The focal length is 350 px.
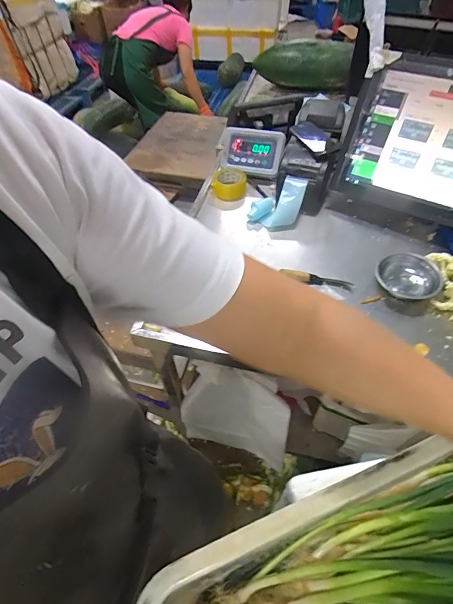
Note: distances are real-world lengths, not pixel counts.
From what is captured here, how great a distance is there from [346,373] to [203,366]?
53.6cm

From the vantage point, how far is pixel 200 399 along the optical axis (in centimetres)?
101.6

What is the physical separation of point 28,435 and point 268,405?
29.41 inches

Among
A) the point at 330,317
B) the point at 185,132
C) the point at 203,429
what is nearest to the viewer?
the point at 330,317

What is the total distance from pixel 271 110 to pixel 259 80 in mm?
671

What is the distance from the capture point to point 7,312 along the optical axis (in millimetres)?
166

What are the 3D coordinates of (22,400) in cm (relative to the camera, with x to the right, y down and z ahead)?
(-10.6, 5.1, 18.1)

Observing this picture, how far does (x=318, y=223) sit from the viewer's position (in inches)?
40.14

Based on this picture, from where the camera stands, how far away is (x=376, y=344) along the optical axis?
0.905 feet

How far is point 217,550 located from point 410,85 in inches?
38.36

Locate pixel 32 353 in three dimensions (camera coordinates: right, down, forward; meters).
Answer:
(-0.101, 0.027, 0.182)

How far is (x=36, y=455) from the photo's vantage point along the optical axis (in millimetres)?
183

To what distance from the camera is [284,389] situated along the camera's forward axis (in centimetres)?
110.8

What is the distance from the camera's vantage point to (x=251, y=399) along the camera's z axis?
88.9cm

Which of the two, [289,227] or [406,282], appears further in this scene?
[289,227]

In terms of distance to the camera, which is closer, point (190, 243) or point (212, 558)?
point (190, 243)

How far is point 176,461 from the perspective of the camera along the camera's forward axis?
465mm

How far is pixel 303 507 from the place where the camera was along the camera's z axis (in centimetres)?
31.1

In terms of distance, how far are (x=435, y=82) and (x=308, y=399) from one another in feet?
2.872

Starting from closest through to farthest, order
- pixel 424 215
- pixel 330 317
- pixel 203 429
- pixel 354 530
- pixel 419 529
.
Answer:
1. pixel 330 317
2. pixel 419 529
3. pixel 354 530
4. pixel 424 215
5. pixel 203 429

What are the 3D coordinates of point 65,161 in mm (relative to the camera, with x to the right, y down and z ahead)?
(-85, -74, 184)

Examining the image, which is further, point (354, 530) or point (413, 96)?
point (413, 96)

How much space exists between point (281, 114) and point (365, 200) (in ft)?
1.518
